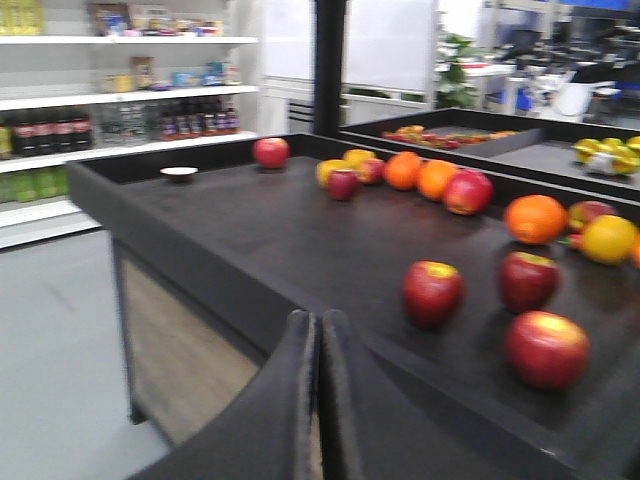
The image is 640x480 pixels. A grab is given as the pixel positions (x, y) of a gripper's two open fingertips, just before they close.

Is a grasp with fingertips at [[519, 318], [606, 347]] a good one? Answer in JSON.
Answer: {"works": false, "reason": "misses"}

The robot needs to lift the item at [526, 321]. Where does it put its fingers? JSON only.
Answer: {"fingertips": [[499, 339], [593, 364]]}

